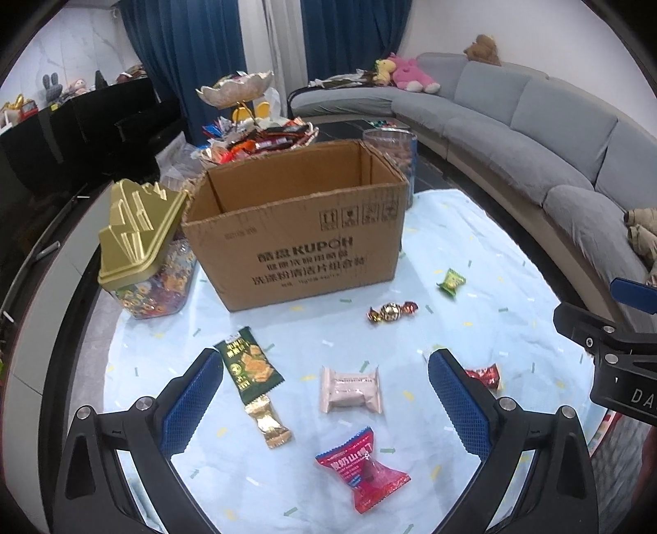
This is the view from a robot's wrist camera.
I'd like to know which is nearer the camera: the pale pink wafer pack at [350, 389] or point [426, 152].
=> the pale pink wafer pack at [350, 389]
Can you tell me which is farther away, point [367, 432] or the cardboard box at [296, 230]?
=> the cardboard box at [296, 230]
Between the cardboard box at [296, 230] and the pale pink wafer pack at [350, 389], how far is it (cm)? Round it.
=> ~16 cm
